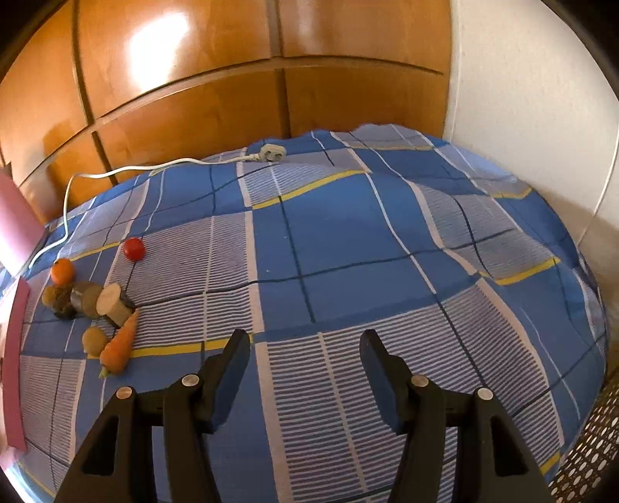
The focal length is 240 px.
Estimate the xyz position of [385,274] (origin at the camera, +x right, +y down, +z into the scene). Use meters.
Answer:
(0.065, 0.004, 0.182)

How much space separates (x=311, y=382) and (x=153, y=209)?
0.304 m

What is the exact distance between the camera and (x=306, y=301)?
0.171m

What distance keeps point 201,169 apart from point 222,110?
0.166 m

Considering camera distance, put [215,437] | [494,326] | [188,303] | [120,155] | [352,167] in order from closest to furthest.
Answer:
[215,437] → [494,326] → [188,303] → [352,167] → [120,155]

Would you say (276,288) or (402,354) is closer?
(402,354)

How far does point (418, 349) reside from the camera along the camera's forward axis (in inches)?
5.40

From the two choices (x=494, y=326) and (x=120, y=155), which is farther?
(x=120, y=155)

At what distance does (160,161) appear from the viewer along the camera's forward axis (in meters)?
0.380

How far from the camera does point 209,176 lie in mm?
280

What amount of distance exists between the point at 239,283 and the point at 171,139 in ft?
1.237

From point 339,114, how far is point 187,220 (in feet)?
1.184

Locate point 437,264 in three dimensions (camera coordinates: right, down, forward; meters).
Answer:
(0.115, -0.005, 0.183)

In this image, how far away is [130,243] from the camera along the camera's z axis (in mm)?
207

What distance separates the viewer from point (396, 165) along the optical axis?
31.3 cm

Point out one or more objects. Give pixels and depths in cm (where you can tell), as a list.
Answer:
- loose plug (271, 151): 31.2 cm
- carrot (119, 343): 13.4 cm
- small red fruit (133, 248): 20.6 cm
- blue plaid tablecloth (347, 240): 21.1 cm
- small yellowish fruit (94, 339)

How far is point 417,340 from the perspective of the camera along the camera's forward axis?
142mm

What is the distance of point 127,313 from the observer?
6.41 inches
